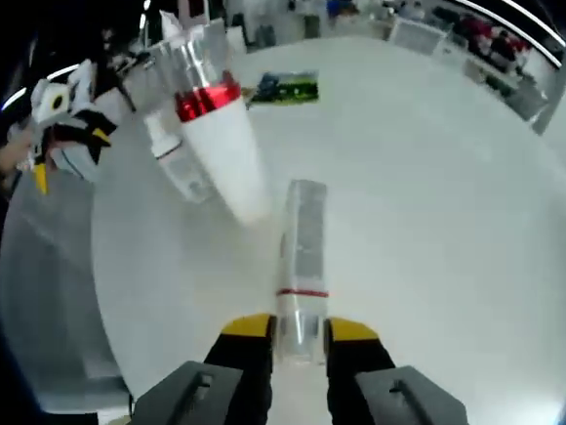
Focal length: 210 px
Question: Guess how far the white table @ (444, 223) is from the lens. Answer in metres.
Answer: Depth: 0.166 metres.

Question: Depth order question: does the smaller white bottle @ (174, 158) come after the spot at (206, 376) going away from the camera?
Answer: Yep

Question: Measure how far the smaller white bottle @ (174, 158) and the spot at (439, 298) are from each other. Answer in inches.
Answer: Just about 10.2 inches.

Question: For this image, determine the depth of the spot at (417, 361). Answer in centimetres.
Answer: Its depth is about 10.7 centimetres.

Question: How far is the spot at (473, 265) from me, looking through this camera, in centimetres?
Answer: 13.6 centimetres from the camera.

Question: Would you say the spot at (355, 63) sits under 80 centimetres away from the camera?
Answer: Yep

